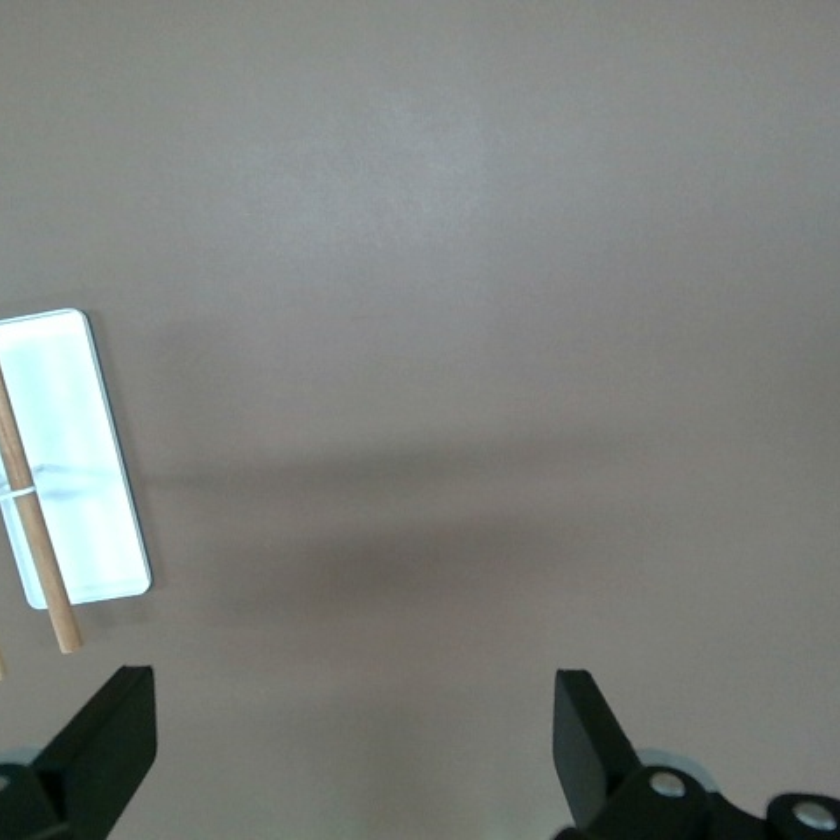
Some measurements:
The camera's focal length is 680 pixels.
How far off is the rack near [20, 490] from the hand's fingertips?
Answer:
14.7in
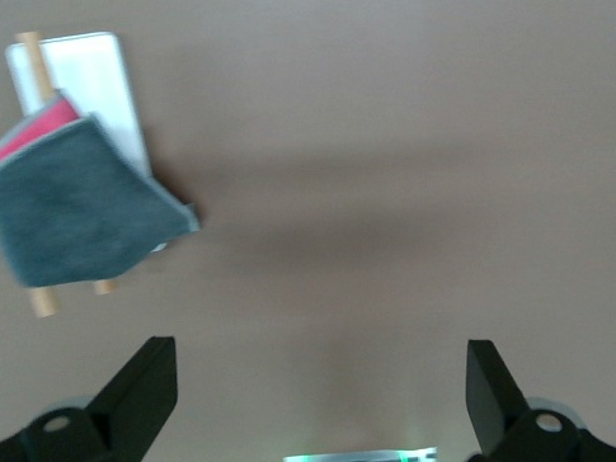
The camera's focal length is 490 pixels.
How far off is the towel near [71, 210] from the hand's fingertips?
Answer:
13.9in
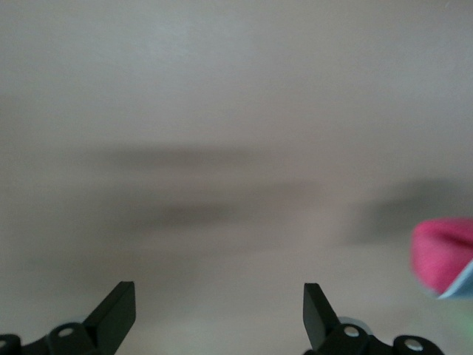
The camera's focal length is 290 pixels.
How far off is the towel near [443, 262] from the hand's fingertips?
Answer:
14.1in
